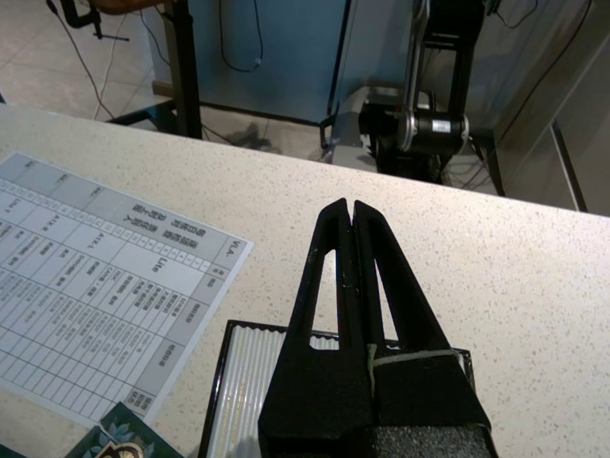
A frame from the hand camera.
- estimated depth of the point at x=376, y=185 (millimeters): 518
- estimated depth of the printed sheet near x=54, y=286 (millimeters): 385
- estimated depth of the point at x=594, y=357 (millimeters): 407
- estimated depth of the point at x=1, y=171 (millimeters): 456
- estimated depth of the point at x=160, y=166 (millimeters): 492
- estimated depth of the point at x=265, y=17 (millimeters): 1523
- front-most of the point at x=94, y=128, the point at x=212, y=58: point at x=94, y=128
